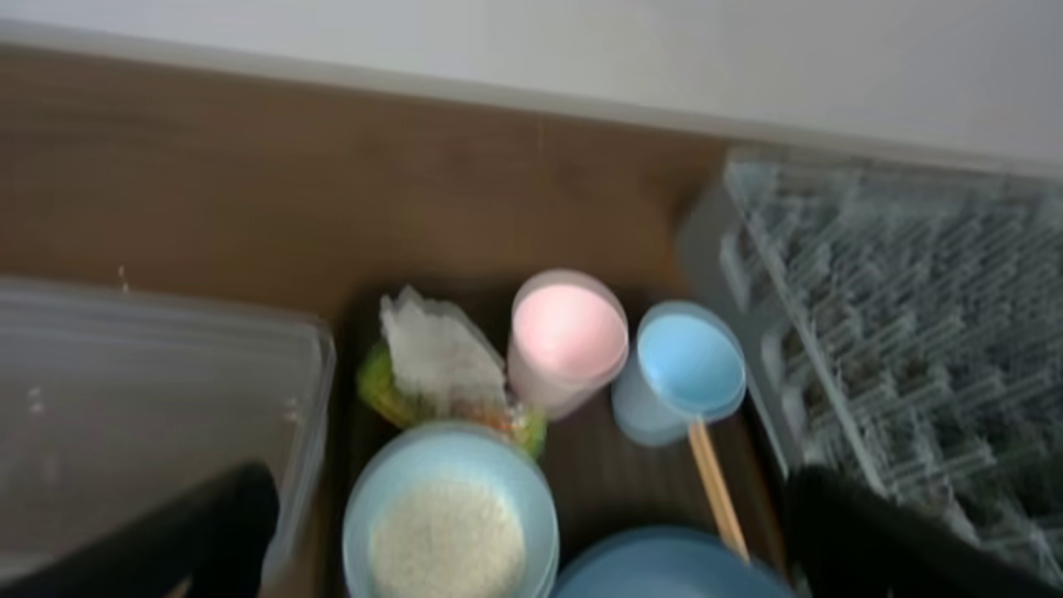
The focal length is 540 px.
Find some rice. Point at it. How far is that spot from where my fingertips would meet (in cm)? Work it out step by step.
Where the fingertips would meet: at (530, 491), depth ≈ 9.5 cm
Rice: at (449, 537), depth ≈ 33.1 cm
Forward = object depth - fingertip depth = 33.1 - 9.5 = 23.6 cm
Right of the fingertips ≈ -5.2 cm
Down from the fingertips ≈ 11.2 cm
Straight-line distance = √(forward² + right² + down²) = √(23.6² + (-5.2)² + 11.2²) = 26.6 cm
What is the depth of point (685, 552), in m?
0.333
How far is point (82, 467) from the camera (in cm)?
32.0
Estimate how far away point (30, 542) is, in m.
0.296
